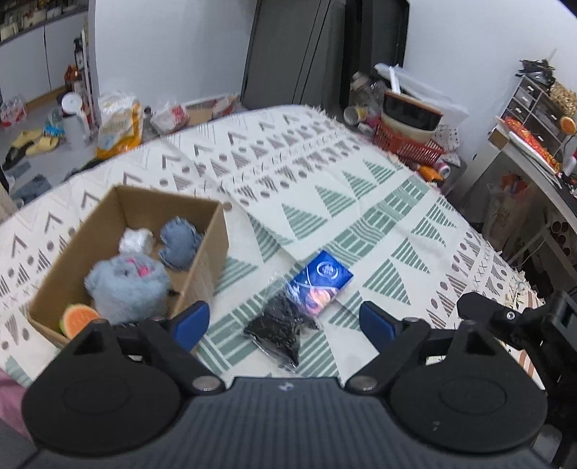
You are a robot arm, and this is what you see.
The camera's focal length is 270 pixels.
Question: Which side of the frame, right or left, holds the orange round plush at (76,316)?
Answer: Left.

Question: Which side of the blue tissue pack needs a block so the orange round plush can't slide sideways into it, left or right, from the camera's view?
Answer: Left.

